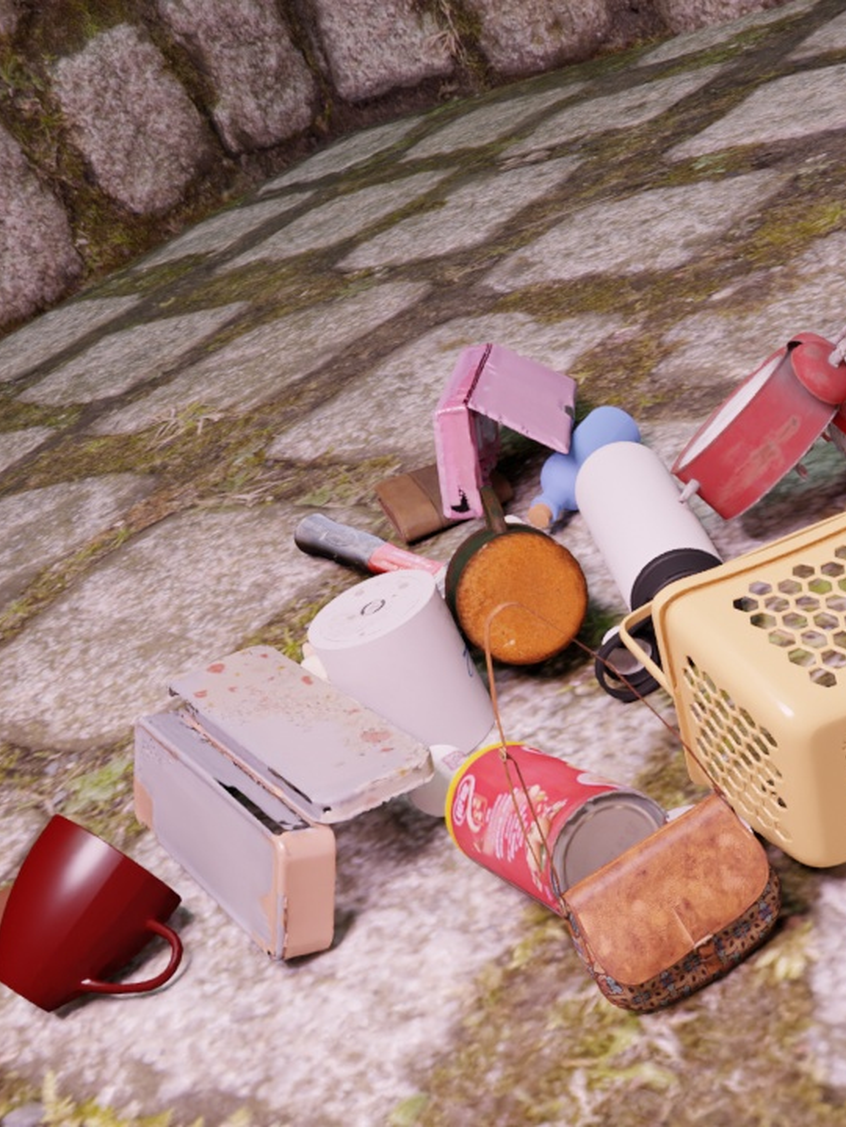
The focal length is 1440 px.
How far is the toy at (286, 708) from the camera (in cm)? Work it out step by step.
Opposite edges: (206, 666), (343, 743)
Real size across the view ≈ 9.9 cm
Apparent size = sqrt((343 - 206)^2 + (743 - 666)^2) = 157 px
Distance from the camera = focal length * real size / apparent size = 1440 * 9.9 / 157 = 90.8 cm
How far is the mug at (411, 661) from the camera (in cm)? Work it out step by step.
Opposite edges: (378, 575), (468, 752)
Real size across the view ≈ 12.3 cm
Apparent size = sqrt((468 - 378)^2 + (752 - 575)^2) = 199 px
Distance from the camera = focal length * real size / apparent size = 1440 * 12.3 / 199 = 89.0 cm
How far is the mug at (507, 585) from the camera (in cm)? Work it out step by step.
Opposite edges: (444, 593), (588, 594)
Real size across the view ≈ 9.0 cm
Apparent size = sqrt((588 - 444)^2 + (594 - 593)^2) = 144 px
Distance from the camera = focal length * real size / apparent size = 1440 * 9.0 / 144 = 90.0 cm
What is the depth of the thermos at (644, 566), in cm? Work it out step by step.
Opposite edges: (622, 441), (649, 694)
Real size across the view ≈ 16.5 cm
Apparent size = sqrt((649 - 622)^2 + (694 - 441)^2) = 254 px
Distance from the camera = focal length * real size / apparent size = 1440 * 16.5 / 254 = 93.5 cm
